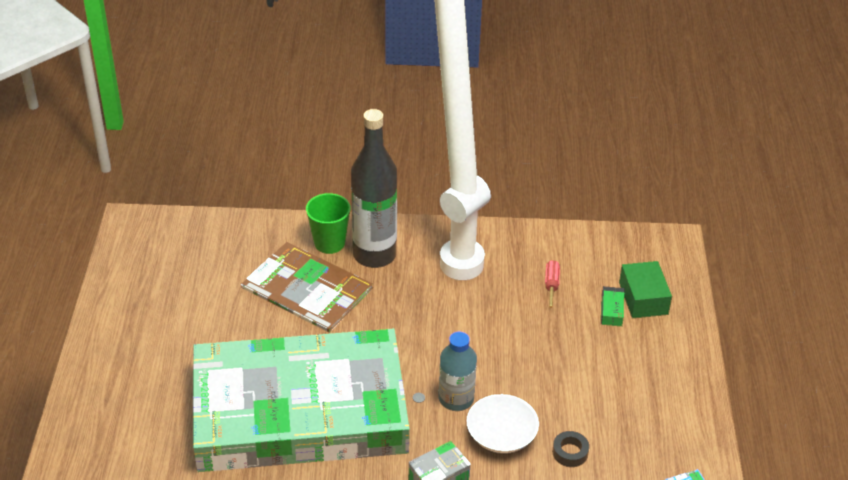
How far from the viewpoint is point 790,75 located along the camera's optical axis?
4.170 metres

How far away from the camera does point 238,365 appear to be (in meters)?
2.096

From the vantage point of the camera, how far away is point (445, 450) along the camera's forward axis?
196.0 cm

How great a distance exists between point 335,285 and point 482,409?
1.191 ft

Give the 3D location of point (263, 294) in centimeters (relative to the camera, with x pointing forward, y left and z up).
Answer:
(227.8, 26.7, -9.1)

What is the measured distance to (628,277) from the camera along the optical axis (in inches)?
89.41

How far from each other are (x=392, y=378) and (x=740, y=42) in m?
2.581

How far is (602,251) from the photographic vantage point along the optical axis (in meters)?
2.382

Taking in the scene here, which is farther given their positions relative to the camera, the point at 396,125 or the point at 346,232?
the point at 396,125

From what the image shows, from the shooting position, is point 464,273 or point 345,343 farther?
point 464,273

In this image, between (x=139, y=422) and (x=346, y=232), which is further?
(x=346, y=232)

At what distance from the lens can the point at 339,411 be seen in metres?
2.034

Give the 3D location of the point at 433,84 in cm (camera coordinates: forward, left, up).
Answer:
(410.5, -2.9, 46.7)

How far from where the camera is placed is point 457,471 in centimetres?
193.6

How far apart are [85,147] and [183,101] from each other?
331 millimetres

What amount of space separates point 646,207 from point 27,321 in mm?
1644

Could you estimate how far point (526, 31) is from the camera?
431.6cm
